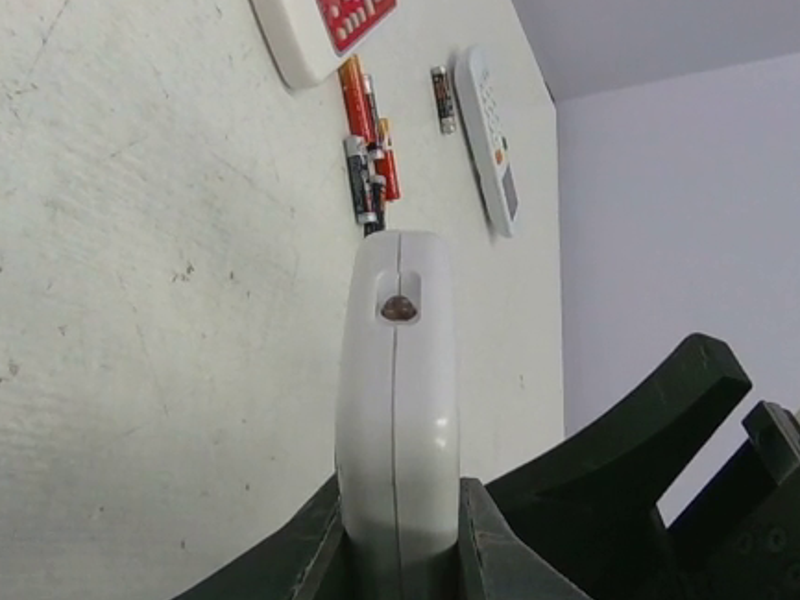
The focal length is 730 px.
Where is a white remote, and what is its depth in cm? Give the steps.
Pixel: (472, 74)
Edge pixels: (465, 50), (511, 234)
Size in pixels = sqrt((511 - 465)^2 + (234 - 50)^2) = 190 px
Real size: about 14.3 cm
Distance from the camera = focal length * real size / size in pixels = 730 * 14.3 / 190 = 54.9 cm
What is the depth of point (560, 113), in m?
0.934
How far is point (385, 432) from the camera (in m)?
0.093
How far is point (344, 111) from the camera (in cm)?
36.7
